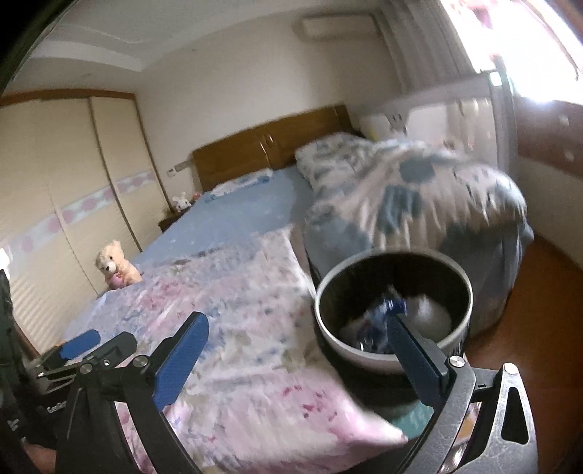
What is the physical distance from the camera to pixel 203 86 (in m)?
1.867

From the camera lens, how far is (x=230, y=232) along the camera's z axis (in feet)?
3.191

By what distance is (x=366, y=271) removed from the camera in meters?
0.337

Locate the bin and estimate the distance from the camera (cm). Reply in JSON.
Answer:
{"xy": [328, 291], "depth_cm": 30.6}

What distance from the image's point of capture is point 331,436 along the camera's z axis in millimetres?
137

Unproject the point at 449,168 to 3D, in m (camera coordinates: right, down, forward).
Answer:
(0.385, -0.207, 0.444)

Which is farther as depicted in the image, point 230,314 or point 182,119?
point 182,119

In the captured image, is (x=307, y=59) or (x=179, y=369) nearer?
(x=179, y=369)

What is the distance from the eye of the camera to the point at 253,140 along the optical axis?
2144 mm

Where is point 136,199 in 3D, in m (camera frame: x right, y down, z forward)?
(-1.699, -0.533, 1.889)

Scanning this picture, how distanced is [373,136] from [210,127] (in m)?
1.727

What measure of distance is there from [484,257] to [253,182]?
1851 mm

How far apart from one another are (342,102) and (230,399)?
8.470 ft

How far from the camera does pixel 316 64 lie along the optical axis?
1806mm

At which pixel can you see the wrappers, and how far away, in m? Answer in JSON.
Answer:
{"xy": [387, 308], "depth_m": 0.245}

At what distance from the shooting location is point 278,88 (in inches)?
76.49

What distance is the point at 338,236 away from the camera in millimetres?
447

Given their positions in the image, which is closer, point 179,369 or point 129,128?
point 179,369

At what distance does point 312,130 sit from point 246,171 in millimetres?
818
